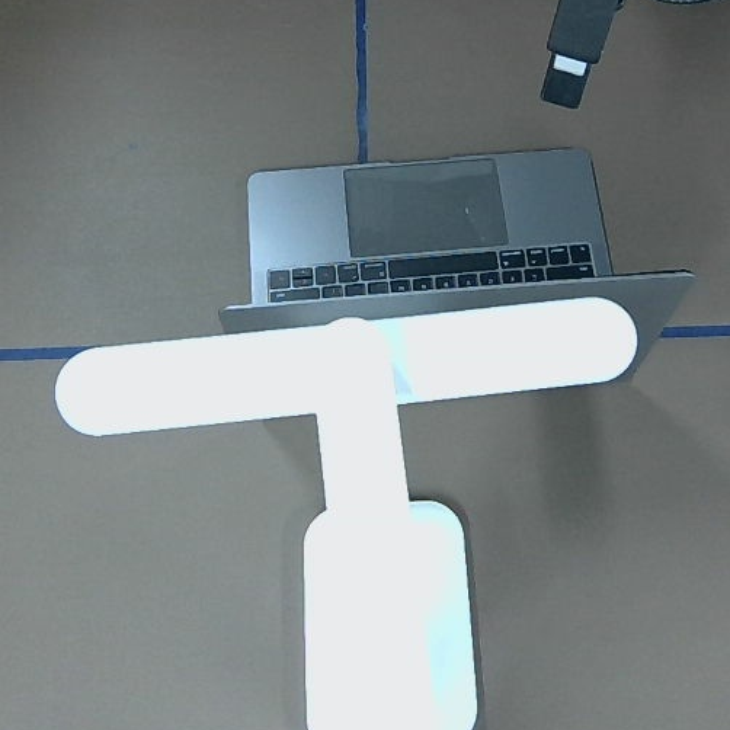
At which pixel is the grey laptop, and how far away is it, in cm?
(336, 243), 86.1 cm
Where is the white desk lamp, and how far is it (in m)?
(391, 580), 0.435 m
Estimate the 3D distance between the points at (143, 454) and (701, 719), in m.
0.463
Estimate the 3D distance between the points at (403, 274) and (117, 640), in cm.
35.3
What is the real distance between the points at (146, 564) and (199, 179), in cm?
32.5
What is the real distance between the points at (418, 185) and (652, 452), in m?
0.299
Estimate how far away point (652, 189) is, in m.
0.906
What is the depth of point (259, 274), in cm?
84.5
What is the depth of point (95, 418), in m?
0.464
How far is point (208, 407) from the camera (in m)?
0.468
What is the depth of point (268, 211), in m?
0.872
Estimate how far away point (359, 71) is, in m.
0.942
